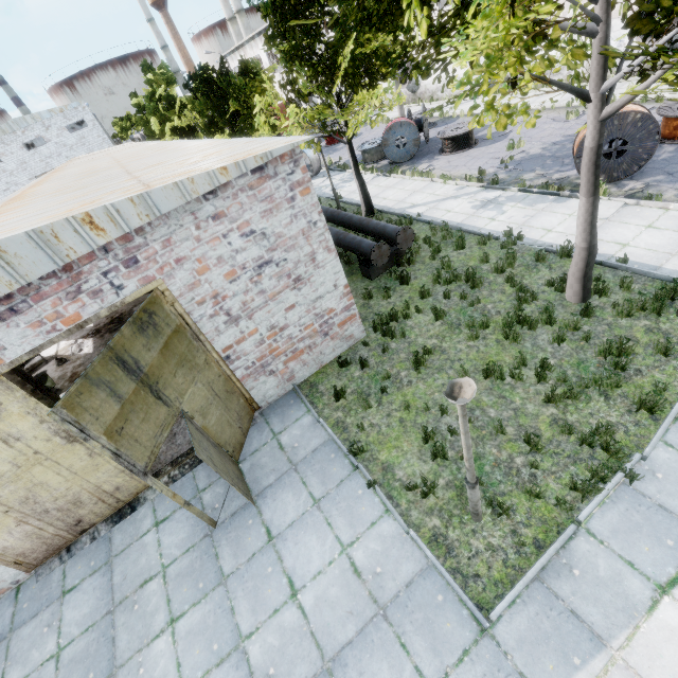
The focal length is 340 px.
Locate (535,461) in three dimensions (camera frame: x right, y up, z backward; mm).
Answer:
(3238, -2016, -5586)

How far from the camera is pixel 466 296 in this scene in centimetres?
920

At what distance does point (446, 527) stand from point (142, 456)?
4.97 meters

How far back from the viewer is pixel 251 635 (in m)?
5.24

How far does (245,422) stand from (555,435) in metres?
6.39

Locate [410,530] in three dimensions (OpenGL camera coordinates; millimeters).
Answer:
(1154, -3087, -5473)

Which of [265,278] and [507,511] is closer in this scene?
[507,511]

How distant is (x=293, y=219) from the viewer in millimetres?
6945

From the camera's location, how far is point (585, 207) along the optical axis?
663 cm

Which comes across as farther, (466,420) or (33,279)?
(33,279)

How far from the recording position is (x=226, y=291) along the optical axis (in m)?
6.84

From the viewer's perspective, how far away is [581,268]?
7.52 m

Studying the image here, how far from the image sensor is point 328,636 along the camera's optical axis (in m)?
4.94

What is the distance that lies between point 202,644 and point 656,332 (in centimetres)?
996

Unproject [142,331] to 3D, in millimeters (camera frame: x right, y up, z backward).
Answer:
(-3288, 133, -5672)

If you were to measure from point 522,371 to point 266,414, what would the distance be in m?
5.96

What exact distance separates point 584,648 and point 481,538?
1.52 metres

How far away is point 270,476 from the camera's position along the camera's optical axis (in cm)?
718

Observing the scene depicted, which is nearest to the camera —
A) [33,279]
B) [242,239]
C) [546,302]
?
[33,279]

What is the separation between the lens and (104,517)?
7562 millimetres

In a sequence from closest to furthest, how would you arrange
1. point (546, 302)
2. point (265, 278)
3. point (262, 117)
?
1. point (265, 278)
2. point (546, 302)
3. point (262, 117)

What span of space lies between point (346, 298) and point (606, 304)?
593cm

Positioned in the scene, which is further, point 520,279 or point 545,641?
point 520,279
